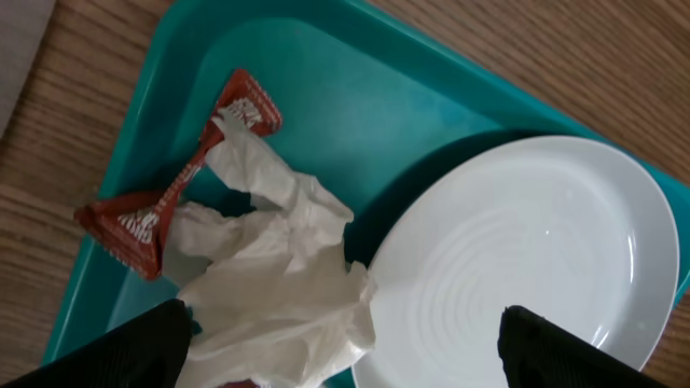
The 3D distance between the surface at (346, 127) and the surface at (161, 330) comes to 0.108 m.
Measured from the camera, the surface at (112, 101) is 0.140 m away.
The surface at (96, 223) lies at a distance from the surface at (648, 157) of about 0.275 m.
